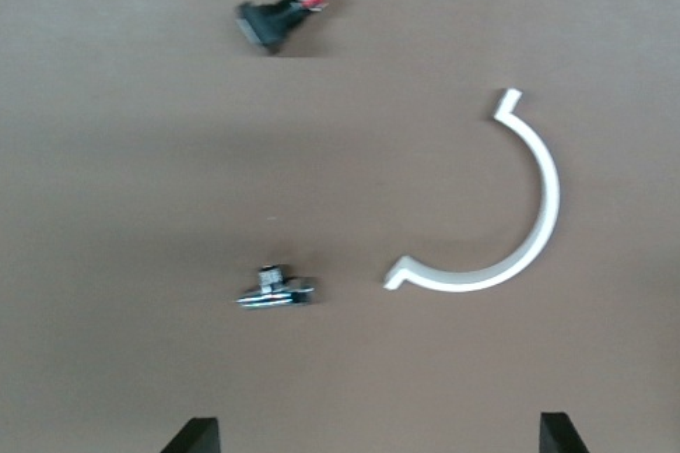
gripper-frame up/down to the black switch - Up by 19.2 cm
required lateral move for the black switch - Left
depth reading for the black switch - 39.9 cm
